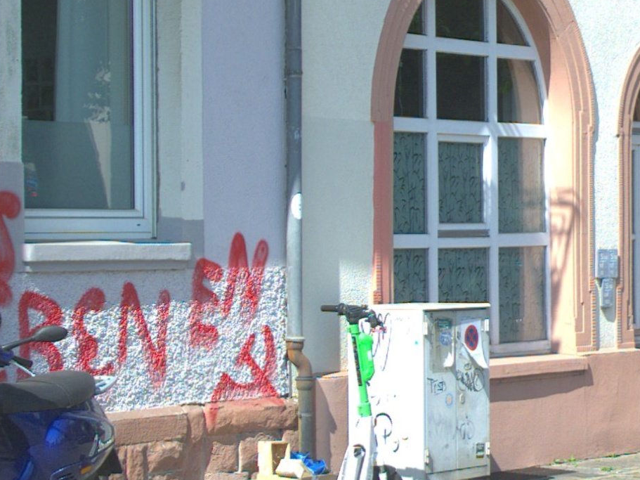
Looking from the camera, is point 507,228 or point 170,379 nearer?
point 170,379

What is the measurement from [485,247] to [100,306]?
3.81m

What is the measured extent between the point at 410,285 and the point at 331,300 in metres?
0.75

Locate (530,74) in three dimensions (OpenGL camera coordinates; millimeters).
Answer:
(1449, 1135, -16533)

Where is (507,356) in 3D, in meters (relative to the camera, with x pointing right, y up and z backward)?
(1.10, -0.68, -14.06)

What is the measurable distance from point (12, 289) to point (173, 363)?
129 centimetres

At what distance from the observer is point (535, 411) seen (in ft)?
51.1

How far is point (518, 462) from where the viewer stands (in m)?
15.4

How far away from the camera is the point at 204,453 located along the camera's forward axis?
42.8 feet

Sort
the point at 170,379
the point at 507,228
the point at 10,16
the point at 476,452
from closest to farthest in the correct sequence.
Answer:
the point at 10,16
the point at 170,379
the point at 476,452
the point at 507,228

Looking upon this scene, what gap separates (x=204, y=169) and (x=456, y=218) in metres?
2.71

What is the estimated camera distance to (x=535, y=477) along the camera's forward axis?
15188mm

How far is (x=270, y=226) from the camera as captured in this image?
13475mm

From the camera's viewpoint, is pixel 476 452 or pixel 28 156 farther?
pixel 476 452

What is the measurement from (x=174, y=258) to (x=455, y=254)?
2.96 meters

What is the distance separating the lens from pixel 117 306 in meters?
12.5

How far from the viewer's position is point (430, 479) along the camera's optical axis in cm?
1358

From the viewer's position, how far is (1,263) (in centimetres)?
1187

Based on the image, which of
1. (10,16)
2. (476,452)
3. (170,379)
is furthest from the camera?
(476,452)

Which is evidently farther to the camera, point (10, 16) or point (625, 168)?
point (625, 168)

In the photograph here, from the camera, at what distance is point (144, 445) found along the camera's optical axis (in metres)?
12.6

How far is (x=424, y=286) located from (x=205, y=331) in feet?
7.87

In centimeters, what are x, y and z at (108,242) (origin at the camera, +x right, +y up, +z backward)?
(-112, -1, -1279)
